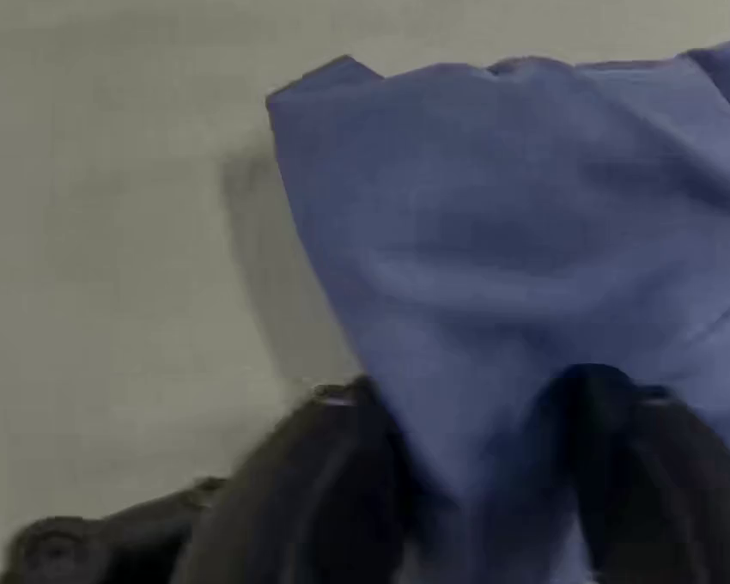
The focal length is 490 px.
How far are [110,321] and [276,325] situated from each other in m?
0.042

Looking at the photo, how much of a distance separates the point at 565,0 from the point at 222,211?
0.142m

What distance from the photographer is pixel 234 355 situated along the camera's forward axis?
0.385ft

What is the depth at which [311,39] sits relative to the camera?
129 mm

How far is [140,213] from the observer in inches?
4.57

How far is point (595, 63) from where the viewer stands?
0.143 meters

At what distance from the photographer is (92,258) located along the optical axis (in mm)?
113

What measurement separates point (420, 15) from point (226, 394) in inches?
4.85

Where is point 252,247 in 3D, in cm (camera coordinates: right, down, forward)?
(-2.8, -1.0, 12.0)

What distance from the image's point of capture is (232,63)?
4.93 inches

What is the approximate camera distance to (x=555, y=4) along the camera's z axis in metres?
0.146

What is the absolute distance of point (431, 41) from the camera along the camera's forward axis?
13.5cm

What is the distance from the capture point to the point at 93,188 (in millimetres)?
116

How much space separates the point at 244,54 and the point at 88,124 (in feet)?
0.159

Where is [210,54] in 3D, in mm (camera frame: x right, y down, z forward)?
(-47, -63, 125)

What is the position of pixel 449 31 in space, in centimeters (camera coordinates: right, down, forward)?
(2.4, -8.2, 13.7)

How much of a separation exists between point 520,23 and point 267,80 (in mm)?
88

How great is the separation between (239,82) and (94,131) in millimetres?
43
